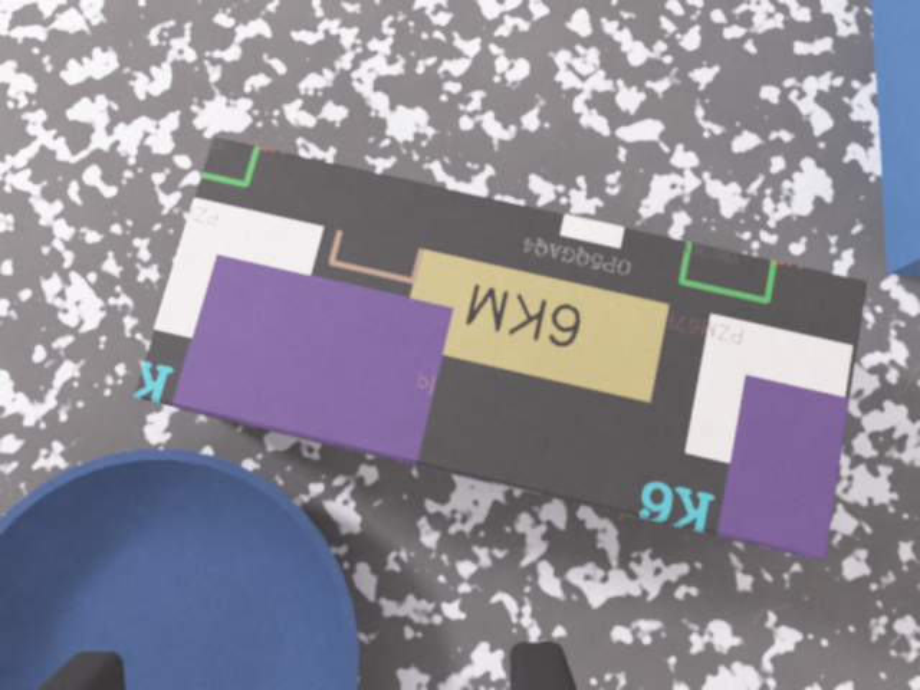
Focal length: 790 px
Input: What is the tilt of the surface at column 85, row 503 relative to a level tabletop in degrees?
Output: 48
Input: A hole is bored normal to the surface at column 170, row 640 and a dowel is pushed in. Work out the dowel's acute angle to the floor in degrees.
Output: 90
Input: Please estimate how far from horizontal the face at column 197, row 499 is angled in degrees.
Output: 41
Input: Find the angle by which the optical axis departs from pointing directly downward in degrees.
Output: 10
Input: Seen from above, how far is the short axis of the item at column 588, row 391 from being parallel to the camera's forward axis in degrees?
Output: 13
